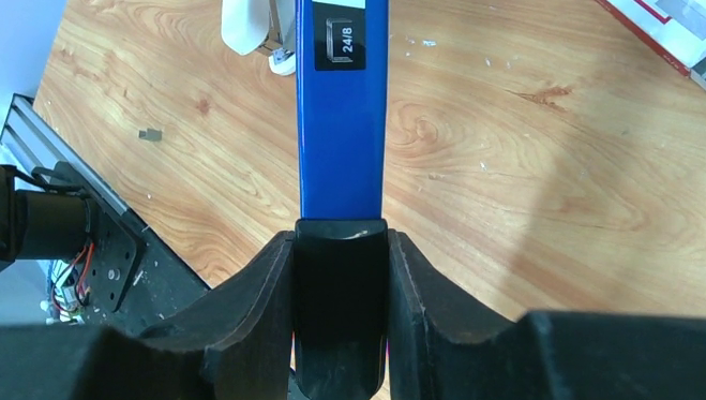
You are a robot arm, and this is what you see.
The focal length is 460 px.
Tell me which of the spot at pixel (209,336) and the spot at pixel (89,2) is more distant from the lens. The spot at pixel (89,2) is more distant.
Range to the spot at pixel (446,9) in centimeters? Depth: 25 cm.
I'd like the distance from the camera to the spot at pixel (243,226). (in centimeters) That's 33 cm.
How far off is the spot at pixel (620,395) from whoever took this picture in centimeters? Somewhere near 3 cm.
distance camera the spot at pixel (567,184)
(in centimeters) I'd estimate 21 cm.
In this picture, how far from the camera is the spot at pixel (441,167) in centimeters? 25 cm or so.
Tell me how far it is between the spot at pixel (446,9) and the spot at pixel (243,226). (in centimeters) Close to 19 cm.
